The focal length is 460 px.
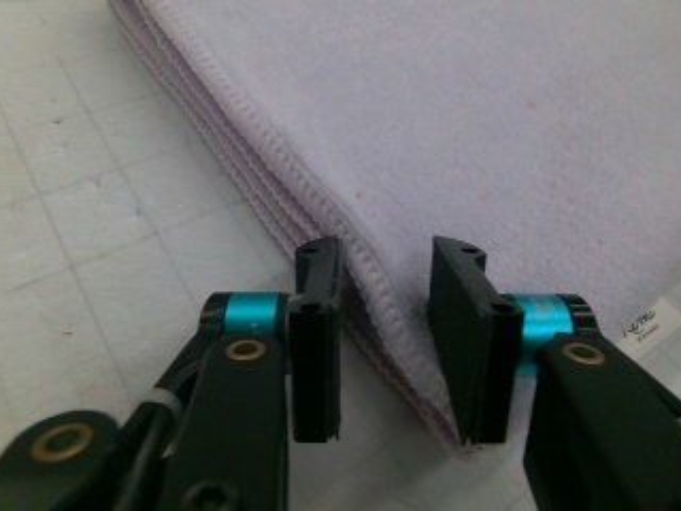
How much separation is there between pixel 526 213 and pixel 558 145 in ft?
0.150

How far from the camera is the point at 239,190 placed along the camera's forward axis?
0.374 ft

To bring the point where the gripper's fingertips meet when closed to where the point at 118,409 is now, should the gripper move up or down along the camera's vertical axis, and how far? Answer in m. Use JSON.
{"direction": "down", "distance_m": 0.024}

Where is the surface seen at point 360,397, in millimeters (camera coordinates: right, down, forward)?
(4, 31, 102)

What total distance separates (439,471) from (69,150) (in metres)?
0.123

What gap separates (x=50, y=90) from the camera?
134 mm

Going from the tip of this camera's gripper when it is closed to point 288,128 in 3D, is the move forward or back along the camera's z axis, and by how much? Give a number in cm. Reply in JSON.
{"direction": "forward", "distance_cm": 1.9}

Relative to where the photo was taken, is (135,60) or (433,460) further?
(135,60)

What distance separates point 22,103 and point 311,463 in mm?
125

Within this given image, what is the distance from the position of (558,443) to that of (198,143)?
4.26 inches

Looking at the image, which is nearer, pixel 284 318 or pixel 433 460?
pixel 284 318

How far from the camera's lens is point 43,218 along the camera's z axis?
0.112 meters

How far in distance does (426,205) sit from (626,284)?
0.057m

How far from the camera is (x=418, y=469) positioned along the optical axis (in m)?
0.097

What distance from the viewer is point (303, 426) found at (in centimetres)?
7.4

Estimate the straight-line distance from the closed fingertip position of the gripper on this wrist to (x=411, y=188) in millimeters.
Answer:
33

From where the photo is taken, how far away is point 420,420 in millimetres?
97

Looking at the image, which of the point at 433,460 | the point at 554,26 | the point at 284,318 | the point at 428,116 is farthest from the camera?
the point at 554,26

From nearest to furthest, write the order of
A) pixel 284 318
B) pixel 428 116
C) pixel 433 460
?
1. pixel 284 318
2. pixel 433 460
3. pixel 428 116

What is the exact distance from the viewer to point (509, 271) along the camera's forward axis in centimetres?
11.6

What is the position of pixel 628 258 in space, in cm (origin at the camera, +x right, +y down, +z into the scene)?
(8.3, 0.1, 13.1)

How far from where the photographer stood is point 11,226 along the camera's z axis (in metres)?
0.109

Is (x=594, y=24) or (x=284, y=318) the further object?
(x=594, y=24)

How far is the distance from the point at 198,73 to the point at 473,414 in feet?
0.343

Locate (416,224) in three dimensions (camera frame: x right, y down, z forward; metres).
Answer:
(0.020, -0.008, 0.120)

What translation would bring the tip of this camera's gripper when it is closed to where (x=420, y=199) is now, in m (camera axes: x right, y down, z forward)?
(0.012, -0.023, 0.014)

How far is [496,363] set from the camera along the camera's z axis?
71mm
